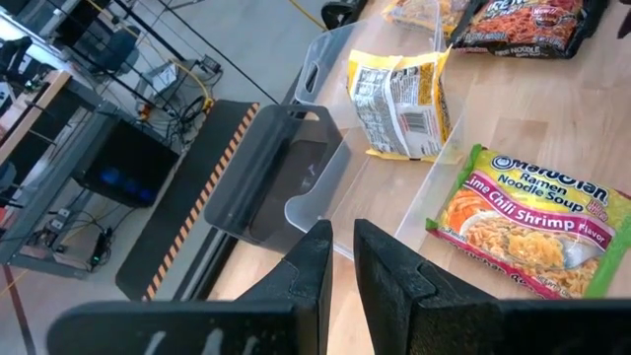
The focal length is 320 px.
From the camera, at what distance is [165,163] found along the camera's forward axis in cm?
229.2

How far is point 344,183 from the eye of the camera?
434 mm

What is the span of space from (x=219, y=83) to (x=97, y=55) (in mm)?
968

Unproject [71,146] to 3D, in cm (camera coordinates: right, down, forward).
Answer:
(-159.0, -22.0, 203.8)

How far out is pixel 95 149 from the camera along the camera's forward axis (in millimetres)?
1964

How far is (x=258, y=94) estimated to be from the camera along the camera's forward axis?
2.209 meters

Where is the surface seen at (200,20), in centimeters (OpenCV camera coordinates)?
(-127.5, -174.3, 344.5)

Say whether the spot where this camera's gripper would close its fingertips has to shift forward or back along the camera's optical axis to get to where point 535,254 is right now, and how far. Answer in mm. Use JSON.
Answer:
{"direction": "forward", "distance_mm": 151}

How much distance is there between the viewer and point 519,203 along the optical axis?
28.5cm

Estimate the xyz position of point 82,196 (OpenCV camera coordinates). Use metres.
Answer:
(-1.738, 0.119, 2.331)

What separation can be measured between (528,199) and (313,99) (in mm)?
322

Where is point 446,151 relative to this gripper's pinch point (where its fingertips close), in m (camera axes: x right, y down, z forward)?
(0.113, -0.047, 0.196)

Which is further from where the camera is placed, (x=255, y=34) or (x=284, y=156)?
(x=255, y=34)

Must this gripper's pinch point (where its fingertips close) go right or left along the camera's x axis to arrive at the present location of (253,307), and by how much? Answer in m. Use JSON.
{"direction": "left", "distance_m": 0.017}

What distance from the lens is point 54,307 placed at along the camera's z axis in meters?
2.349

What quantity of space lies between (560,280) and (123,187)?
2396mm

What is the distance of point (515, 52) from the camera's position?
1.274 ft

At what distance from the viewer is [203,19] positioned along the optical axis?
11.202 ft

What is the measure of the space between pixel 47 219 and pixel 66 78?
1170 millimetres

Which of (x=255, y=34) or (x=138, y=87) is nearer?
(x=255, y=34)

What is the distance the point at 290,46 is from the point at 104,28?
1.506 m

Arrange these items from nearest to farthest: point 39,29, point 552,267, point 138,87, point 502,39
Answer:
point 552,267 → point 502,39 → point 39,29 → point 138,87

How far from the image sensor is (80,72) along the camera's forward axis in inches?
99.58

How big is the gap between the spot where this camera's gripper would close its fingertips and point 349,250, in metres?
0.285

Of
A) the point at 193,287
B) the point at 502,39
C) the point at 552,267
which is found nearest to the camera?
the point at 552,267

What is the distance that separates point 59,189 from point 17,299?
1.423m

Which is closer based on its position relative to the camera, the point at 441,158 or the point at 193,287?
the point at 441,158
